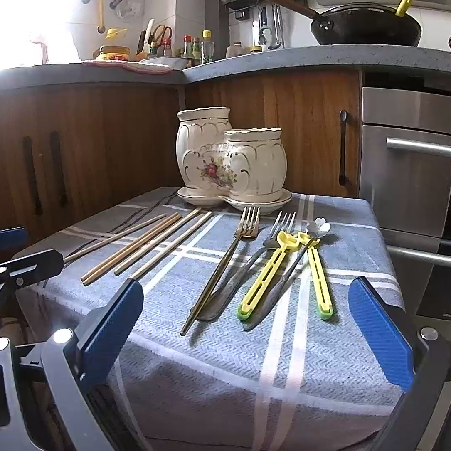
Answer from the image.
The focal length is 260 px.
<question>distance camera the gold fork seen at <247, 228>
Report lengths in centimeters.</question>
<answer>Estimated at 31.7cm.</answer>
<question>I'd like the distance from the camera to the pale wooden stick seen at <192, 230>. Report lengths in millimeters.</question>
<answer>316mm from the camera.</answer>
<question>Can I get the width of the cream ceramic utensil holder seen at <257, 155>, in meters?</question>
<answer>It's about 0.078m across.</answer>
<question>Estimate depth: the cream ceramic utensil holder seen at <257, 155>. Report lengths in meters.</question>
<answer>Roughly 0.319m.</answer>
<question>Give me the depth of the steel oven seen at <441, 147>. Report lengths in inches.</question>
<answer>Estimated at 13.3in.</answer>
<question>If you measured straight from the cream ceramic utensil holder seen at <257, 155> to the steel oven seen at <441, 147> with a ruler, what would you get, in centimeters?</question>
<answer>Looks like 33.2cm.</answer>
